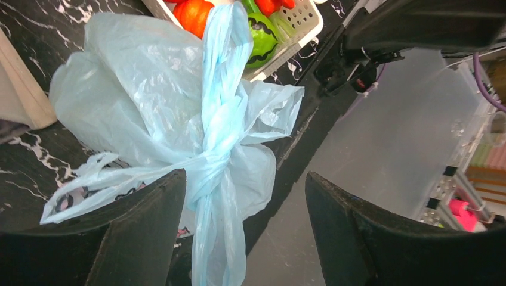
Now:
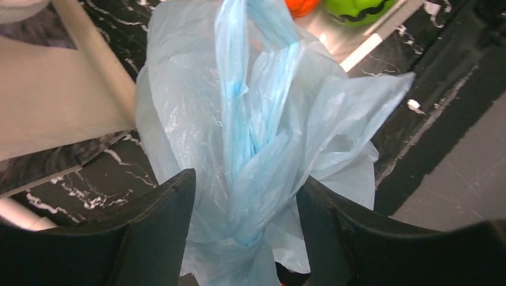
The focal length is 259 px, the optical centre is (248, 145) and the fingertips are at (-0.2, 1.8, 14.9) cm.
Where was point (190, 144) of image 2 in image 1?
[157, 107]
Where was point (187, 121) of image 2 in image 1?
[155, 90]
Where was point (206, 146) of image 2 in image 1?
[169, 110]
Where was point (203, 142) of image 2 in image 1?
[167, 107]
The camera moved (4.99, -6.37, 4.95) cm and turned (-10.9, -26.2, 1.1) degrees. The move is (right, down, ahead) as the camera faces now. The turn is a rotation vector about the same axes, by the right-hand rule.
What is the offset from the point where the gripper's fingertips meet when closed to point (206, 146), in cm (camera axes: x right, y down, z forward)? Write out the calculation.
Match in image 1: (169, 110)
Lens distortion: small
With the camera's turn undone = (169, 110) rotated by (10.9, 26.2, -1.1) degrees = (289, 59)
Disparity in y = 59 − 146 = -87 px
Pixels from centre = 59 − 145 = -86 px
Depth = (focal length × move down − pixels from centre × move ahead) ÷ disparity = (259 × (-6.37) − (-86) × 4.95) ÷ (-87) = (-1649.83 − (-425.7)) ÷ (-87) = -1224.13 ÷ (-87) = 14.1 cm
Right of the camera = (x − centre x) × depth ÷ focal length = (206 − 248) × 14.1 ÷ 259 = -2.3 cm
Down from the camera = (y − centre y) × depth ÷ focal length = (146 − 145) × 14.1 ÷ 259 = 0.1 cm
Offset = (right, down, depth) − fingertips = (-2.3, 0.1, 14.1) − (-0.2, 1.8, 14.9) = (-2.1, -1.7, -0.8) cm
Would closing now pinch that exact spot? no
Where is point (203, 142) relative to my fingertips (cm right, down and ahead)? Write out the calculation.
Match in image 1: (167, 107)
Lens distortion: small
With the camera's turn undone = (167, 107) rotated by (10.9, 26.2, -1.1) degrees = (287, 57)
Disparity in y = 57 − 142 = -85 px
Pixels from centre = 57 − 145 = -88 px
Depth = (focal length × move down − pixels from centre × move ahead) ÷ disparity = (259 × (-6.37) − (-88) × 4.95) ÷ (-85) = (-1649.83 − (-435.6)) ÷ (-85) = -1214.23 ÷ (-85) = 14.3 cm
Right of the camera = (x − centre x) × depth ÷ focal length = (203 − 248) × 14.3 ÷ 259 = -2.5 cm
Down from the camera = (y − centre y) × depth ÷ focal length = (142 − 145) × 14.3 ÷ 259 = -0.2 cm
Offset = (right, down, depth) − fingertips = (-2.5, -0.2, 14.3) − (-0.2, 1.8, 14.9) = (-2.3, -2.0, -0.6) cm
Would closing now pinch that exact spot? no
